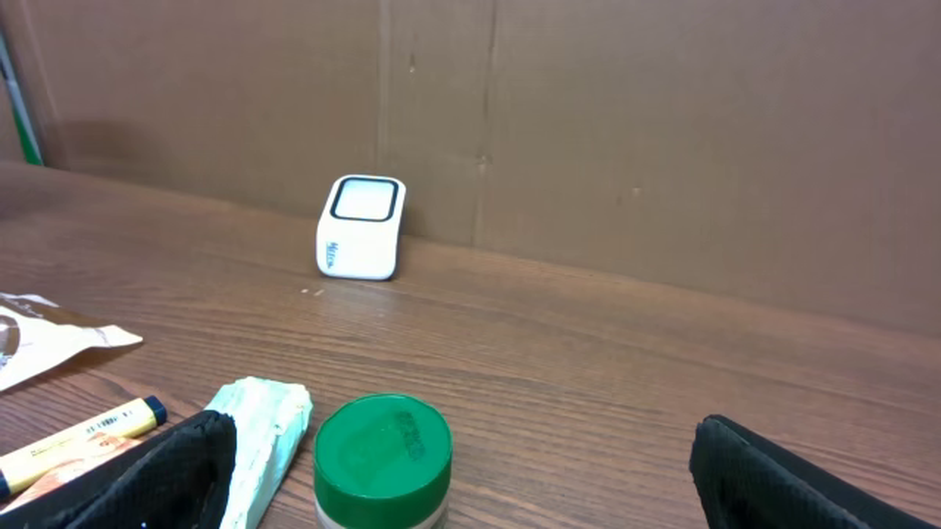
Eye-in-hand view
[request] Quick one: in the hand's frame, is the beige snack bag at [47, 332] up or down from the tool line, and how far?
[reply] down by 5.0 inches
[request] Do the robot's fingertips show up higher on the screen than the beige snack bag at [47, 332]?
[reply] no
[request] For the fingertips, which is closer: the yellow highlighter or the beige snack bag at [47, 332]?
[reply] the yellow highlighter
